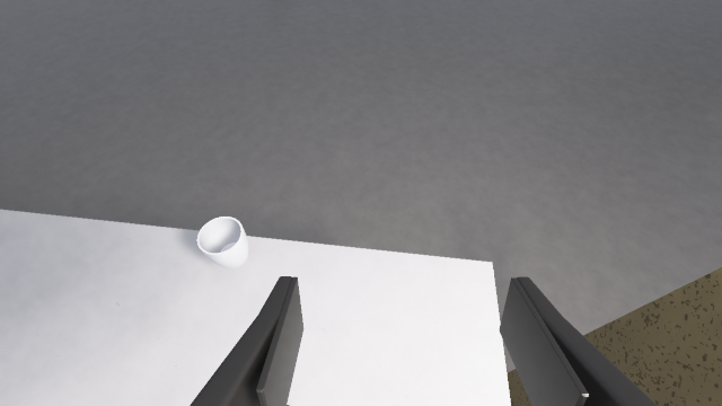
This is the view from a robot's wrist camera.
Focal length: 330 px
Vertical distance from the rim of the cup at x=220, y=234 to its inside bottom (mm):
51 mm
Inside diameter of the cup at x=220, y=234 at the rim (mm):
50 mm
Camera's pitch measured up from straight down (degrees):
36°
